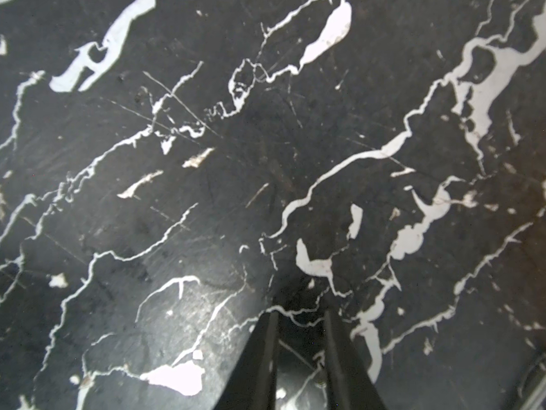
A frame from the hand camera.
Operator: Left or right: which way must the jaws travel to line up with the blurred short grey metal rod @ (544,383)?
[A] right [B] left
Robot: [A]
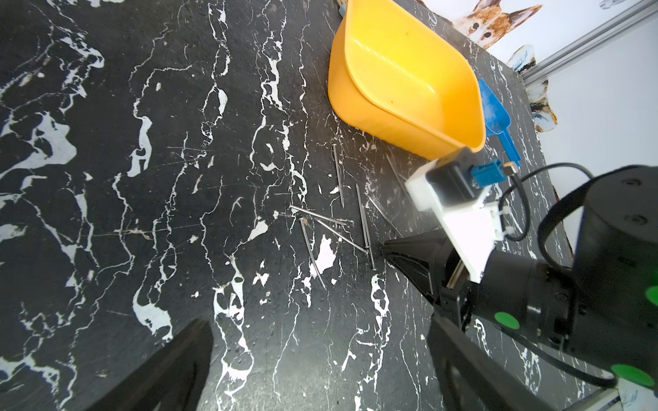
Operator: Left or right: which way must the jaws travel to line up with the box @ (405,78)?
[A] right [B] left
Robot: [A]
